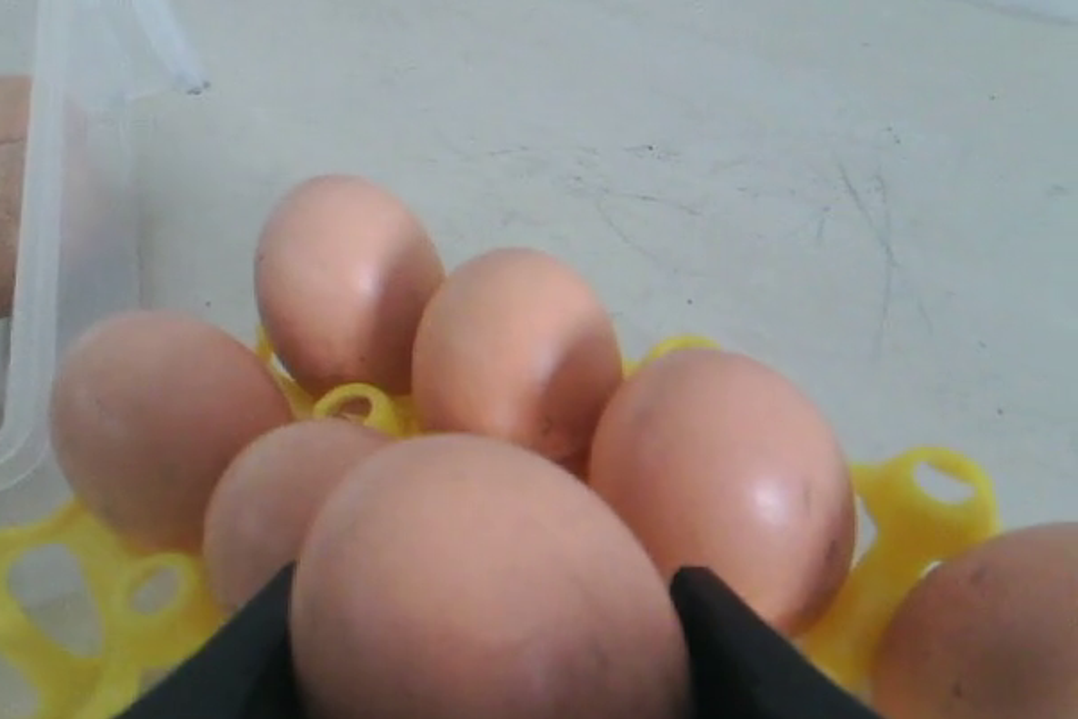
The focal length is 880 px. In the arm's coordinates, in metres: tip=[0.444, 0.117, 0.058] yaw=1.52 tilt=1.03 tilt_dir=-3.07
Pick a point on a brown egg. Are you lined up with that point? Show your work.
Brown egg: at (487, 642)
Where the gripper would land if lowered vertically: (499, 627)
Error right in the picture: about 0.005 m
Error up in the picture: about -0.017 m
Picture right, in the arm's axes = (cos(yaw), sin(yaw)) = (cos(1.52), sin(1.52)) = (0.051, 0.999)
Picture up, in the arm's axes = (-sin(yaw), cos(yaw)) = (-0.999, 0.051)
Move = error right * picture right + error up * picture up = 0.005 * (0.051, 0.999) + (-0.017) * (-0.999, 0.051) = (0.017, 0.004) m
Goal = tip + move = (0.444, 0.117) + (0.017, 0.004) = (0.461, 0.121) m
Length of the move = sqrt(0.017^2 + 0.004^2) = 0.017 m
Lined up (within 0.02 m)? 0.017 < 0.02, so yes
